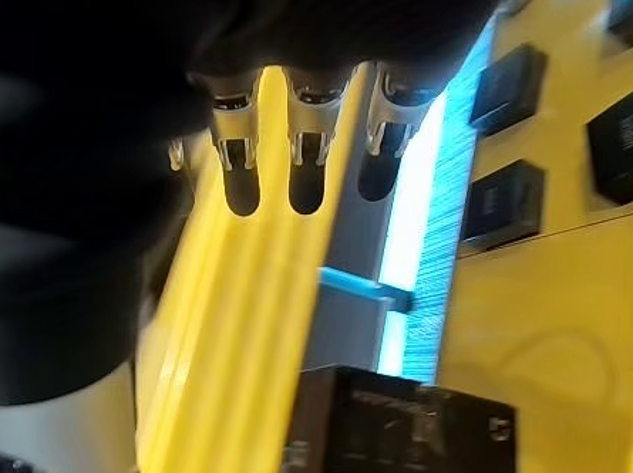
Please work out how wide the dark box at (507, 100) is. ~9.9 cm
